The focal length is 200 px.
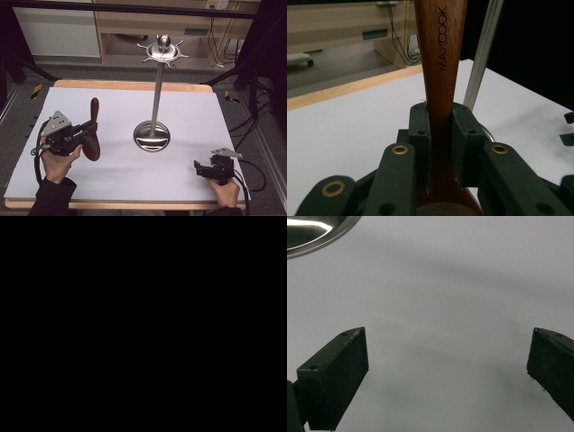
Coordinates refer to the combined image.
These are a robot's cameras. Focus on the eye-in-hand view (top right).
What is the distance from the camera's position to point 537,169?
0.364 meters

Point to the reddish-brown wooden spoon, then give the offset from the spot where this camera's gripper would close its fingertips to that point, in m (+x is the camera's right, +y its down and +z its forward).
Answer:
(442, 57), offset (0.003, -0.029, -0.029)

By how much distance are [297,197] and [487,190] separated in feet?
0.977

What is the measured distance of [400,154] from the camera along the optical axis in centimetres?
6.8

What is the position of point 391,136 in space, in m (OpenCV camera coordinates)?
(-0.077, 0.056, 0.380)

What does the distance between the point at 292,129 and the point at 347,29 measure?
1388mm

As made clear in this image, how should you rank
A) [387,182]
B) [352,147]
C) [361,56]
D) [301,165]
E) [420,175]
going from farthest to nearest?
[361,56] → [352,147] → [301,165] → [420,175] → [387,182]

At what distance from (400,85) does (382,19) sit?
4.393 feet

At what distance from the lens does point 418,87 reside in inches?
21.39

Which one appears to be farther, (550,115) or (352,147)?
(550,115)

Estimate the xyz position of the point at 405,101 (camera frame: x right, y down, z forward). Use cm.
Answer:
(-6.2, -1.7, 48.1)

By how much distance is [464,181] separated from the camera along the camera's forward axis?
0.274ft

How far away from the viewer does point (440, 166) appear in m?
0.104

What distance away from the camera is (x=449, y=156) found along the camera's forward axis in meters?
0.103

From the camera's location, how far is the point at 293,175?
28.7 centimetres

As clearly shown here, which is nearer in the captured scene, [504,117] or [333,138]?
[333,138]

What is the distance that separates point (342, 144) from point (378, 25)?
153.7cm

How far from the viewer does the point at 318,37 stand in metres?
1.406
